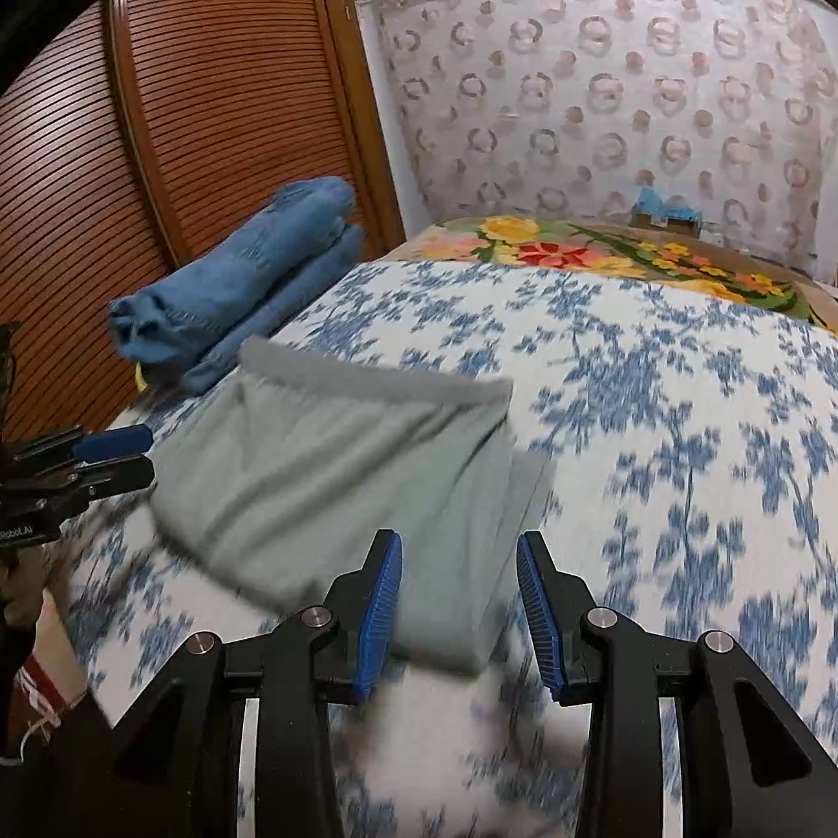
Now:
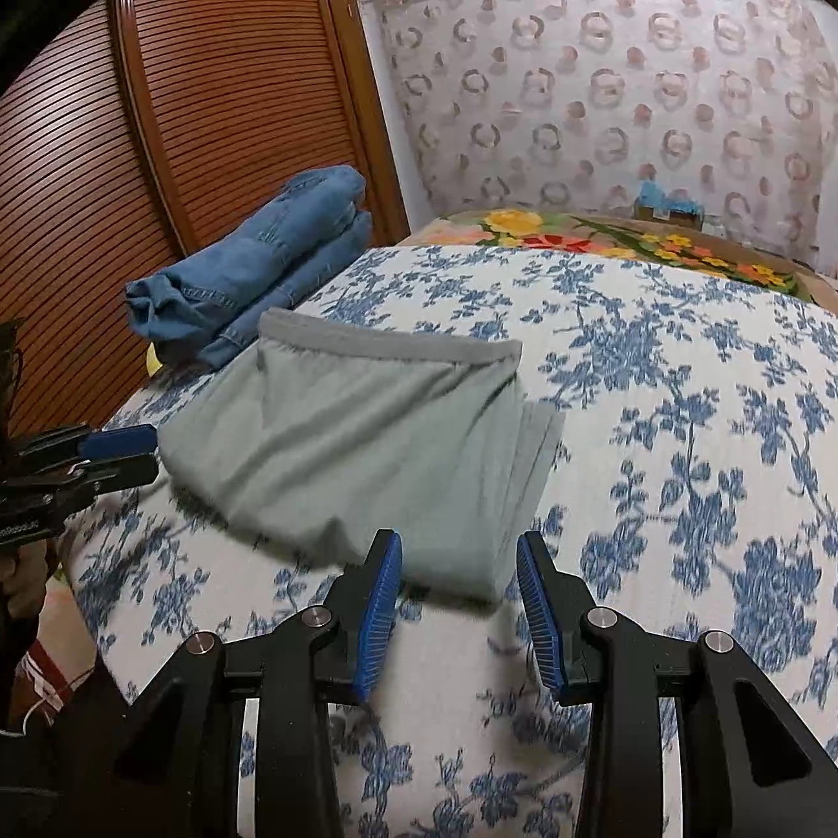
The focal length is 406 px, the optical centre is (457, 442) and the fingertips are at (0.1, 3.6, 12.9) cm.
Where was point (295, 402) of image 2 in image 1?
[275, 442]
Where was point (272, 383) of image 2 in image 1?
[252, 419]
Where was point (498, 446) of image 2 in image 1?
[485, 500]
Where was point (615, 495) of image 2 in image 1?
[607, 553]
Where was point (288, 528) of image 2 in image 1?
[268, 583]
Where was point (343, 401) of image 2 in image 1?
[325, 443]
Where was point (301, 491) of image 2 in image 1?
[281, 543]
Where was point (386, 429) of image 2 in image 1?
[373, 474]
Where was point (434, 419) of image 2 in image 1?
[421, 466]
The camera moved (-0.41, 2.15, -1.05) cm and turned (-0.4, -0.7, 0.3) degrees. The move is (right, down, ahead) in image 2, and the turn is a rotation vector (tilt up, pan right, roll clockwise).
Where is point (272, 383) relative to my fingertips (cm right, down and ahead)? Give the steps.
Same point in image 1: (252, 419)
Lens distortion: too large to triangulate
Depth by eye ≈ 21.6 cm
Right of the camera ≈ -10.7 cm
Down from the camera ≈ -3.5 cm
Offset = (right, down, depth) − fingertips = (-10.7, -3.5, 21.6) − (0.1, 3.6, 12.9) = (-10.8, -7.1, 8.7) cm
Between the fingers? no
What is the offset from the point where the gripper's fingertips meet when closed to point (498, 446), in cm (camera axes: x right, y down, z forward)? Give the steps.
Same point in image 1: (485, 500)
Lens distortion: small
Without the rotation = (485, 500) rotated by (0.4, 0.7, -0.3) degrees = (490, 497)
Parallax in y = 497 − 446 = 51 px
Pixels from centre = 497 − 442 = 55 px
Depth = (focal length × move down − pixels from centre × move ahead) / parallax = (406 × 2.15 − 55 × (-1.05)) / 51 = (872.9 − (-57.75)) / 51 = 930.65 / 51 = 18.2 cm
Right of the camera = (x − centre x) × depth / focal length = (498 − 457) × 18.2 / 406 = 1.8 cm
Down from the camera = (y − centre y) × depth / focal length = (446 − 442) × 18.2 / 406 = 0.2 cm
Offset = (right, down, depth) − fingertips = (1.8, 0.2, 18.2) − (0.1, 3.6, 12.9) = (1.7, -3.4, 5.3) cm
Between the fingers? no
